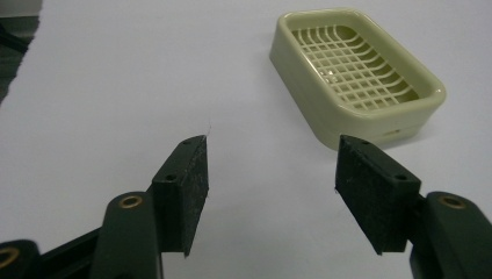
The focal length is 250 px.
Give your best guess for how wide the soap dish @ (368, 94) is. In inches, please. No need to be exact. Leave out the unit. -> 5
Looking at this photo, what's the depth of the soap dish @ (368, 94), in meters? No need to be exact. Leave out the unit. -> 0.18
